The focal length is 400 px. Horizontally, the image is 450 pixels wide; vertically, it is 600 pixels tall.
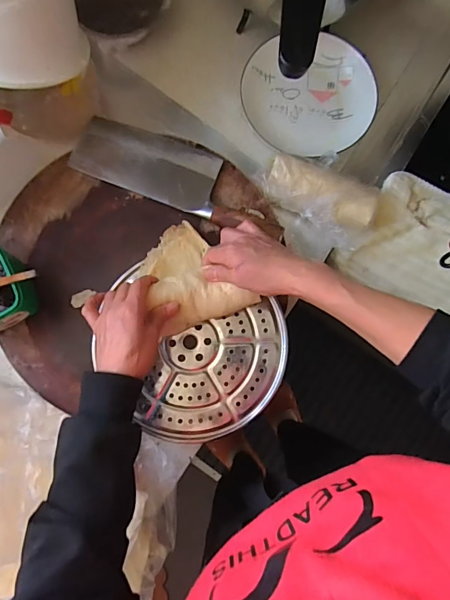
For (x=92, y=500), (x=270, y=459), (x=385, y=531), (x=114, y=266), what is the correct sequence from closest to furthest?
(x=385, y=531), (x=92, y=500), (x=114, y=266), (x=270, y=459)

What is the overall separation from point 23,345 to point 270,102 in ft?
1.643

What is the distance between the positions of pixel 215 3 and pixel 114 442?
663 millimetres

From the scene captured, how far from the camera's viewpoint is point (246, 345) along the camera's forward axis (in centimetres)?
53.3

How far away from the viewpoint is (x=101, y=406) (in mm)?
392

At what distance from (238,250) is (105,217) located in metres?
0.214

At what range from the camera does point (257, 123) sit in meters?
0.601

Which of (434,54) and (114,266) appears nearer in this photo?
(114,266)

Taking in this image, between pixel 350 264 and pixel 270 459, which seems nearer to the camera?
pixel 350 264

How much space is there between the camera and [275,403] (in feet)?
4.267

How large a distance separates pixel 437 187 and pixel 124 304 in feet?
1.612

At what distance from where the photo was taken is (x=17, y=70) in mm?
443

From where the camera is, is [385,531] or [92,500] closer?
[385,531]

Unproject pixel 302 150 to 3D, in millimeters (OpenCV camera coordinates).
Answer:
(116, -224, 601)

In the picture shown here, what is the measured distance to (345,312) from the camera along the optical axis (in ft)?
1.356

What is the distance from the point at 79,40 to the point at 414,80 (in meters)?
0.500

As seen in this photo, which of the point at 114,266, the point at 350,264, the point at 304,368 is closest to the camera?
the point at 114,266

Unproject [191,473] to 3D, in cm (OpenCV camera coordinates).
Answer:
(-11.4, 59.6, 138.3)

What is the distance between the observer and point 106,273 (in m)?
0.543

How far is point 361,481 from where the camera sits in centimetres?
30.9

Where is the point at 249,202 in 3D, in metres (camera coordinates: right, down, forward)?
(0.033, -0.136, 0.558)

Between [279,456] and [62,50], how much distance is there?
3.904 feet

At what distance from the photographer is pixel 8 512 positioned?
33.9cm
